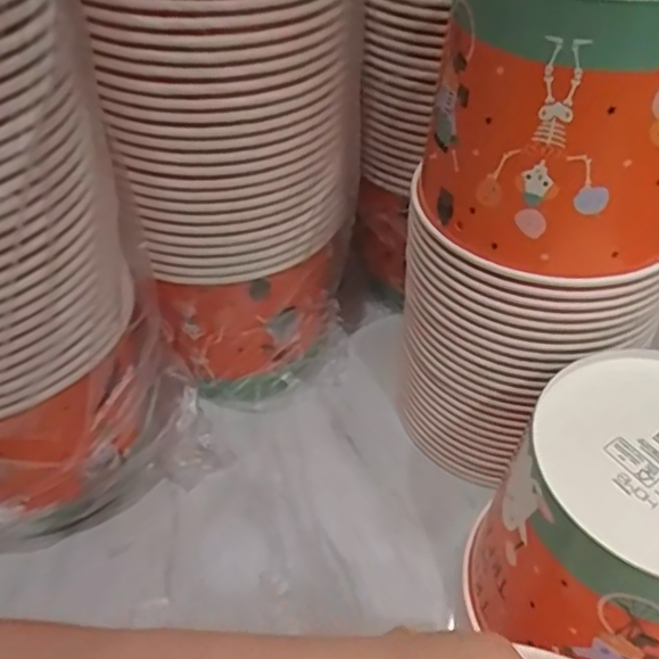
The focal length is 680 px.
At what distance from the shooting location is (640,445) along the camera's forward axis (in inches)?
12.35

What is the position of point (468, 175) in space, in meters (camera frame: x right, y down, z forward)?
(0.070, -0.077, 0.336)

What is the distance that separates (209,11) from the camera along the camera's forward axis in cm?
33.5

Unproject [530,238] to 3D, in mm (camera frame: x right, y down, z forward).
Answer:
(100, -45, 331)

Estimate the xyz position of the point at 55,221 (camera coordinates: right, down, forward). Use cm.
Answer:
(-12.8, -5.1, 33.2)

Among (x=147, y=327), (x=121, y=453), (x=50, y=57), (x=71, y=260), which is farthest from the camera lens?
(x=121, y=453)

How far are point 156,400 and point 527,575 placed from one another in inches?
10.90

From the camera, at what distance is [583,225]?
1.051 feet

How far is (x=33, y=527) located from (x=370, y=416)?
0.23m

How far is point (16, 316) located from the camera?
0.34 meters

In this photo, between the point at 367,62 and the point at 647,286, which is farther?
the point at 367,62

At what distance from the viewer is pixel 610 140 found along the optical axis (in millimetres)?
294

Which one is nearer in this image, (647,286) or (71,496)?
(647,286)

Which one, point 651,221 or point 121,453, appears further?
point 121,453

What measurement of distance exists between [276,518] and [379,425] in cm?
10.0

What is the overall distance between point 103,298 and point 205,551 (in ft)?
0.59

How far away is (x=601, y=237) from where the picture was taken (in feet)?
1.06

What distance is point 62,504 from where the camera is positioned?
439mm

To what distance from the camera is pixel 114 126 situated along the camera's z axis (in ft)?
1.19

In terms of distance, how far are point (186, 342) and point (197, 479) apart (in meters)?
0.10

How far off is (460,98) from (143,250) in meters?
0.20

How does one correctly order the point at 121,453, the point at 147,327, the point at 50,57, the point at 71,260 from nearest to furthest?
the point at 50,57 < the point at 71,260 < the point at 147,327 < the point at 121,453

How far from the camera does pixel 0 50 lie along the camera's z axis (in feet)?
0.89
